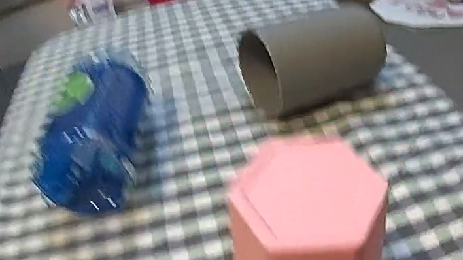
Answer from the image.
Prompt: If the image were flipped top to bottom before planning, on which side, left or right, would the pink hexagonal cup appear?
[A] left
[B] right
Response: B

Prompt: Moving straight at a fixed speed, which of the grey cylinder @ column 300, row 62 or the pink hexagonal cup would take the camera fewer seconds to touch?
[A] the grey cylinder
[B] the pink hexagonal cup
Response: B

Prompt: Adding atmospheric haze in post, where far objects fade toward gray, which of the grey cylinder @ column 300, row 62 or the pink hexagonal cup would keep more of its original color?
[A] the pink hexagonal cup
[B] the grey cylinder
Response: A

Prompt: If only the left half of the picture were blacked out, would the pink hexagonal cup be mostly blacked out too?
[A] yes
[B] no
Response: B

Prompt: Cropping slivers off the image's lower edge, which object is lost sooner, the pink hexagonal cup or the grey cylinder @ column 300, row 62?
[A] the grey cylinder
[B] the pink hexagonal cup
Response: B

